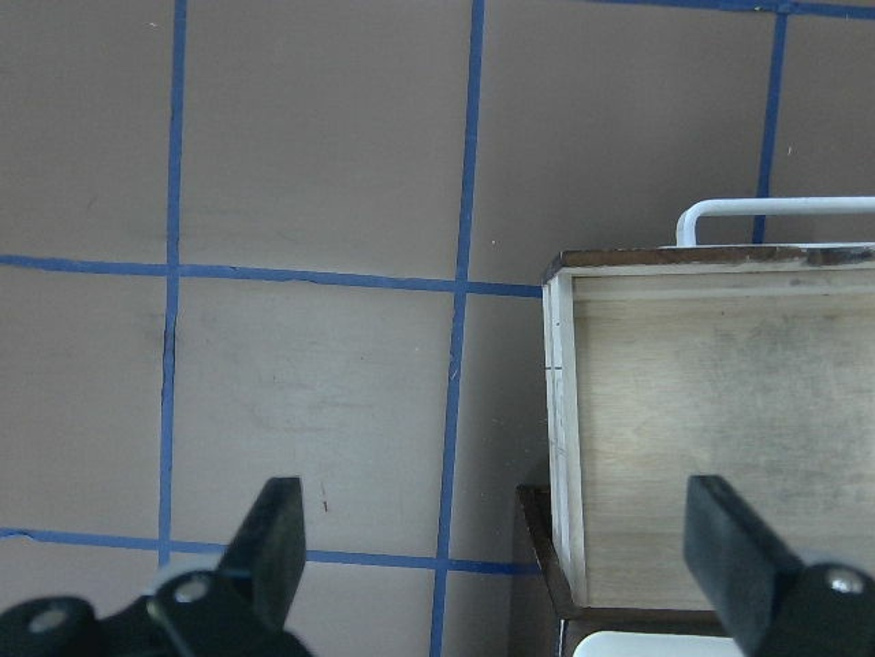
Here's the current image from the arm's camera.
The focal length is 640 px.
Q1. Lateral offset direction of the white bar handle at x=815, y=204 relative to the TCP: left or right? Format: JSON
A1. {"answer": "right"}

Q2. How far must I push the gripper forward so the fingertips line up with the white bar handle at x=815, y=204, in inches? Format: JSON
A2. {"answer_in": 10.1}

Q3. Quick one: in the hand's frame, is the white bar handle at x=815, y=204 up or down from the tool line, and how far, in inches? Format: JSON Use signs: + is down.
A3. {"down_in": -2.5}

